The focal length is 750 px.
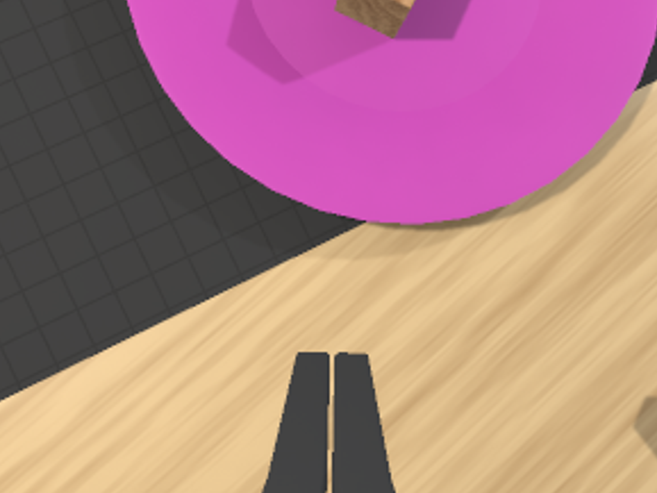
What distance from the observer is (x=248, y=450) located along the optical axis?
0.296 meters

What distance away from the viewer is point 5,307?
0.290m

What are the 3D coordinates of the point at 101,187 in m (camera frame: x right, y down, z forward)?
(-0.090, -0.024, 0.295)

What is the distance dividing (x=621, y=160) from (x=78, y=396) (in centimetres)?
24.3

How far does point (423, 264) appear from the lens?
0.307 m

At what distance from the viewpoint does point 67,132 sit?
0.967 ft

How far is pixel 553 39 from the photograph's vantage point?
12.13 inches

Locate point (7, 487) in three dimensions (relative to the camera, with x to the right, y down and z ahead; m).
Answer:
(-0.121, 0.091, 0.287)

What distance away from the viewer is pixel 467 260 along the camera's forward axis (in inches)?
12.14

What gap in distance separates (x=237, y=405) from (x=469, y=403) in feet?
0.307

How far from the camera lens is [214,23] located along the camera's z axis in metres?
0.292

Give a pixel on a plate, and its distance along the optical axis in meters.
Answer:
[485,19], 0.309 meters

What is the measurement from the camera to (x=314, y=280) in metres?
0.302
